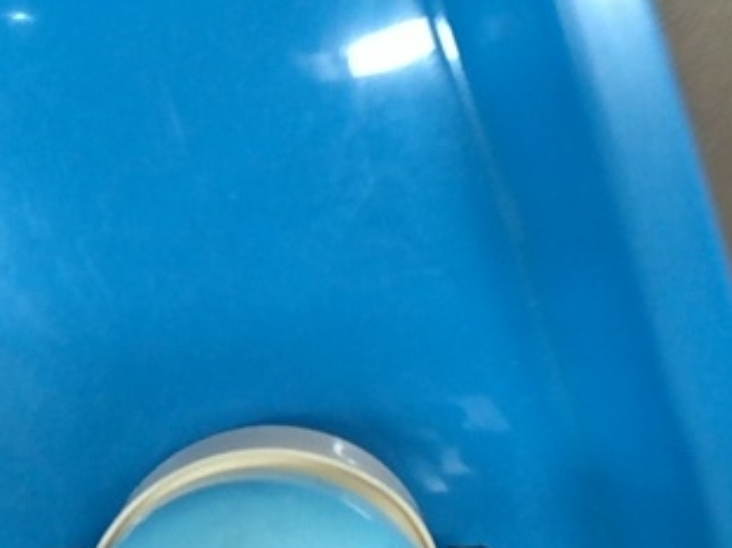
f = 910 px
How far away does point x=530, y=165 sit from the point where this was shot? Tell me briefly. Somewhere near 15.3 cm.
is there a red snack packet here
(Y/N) N
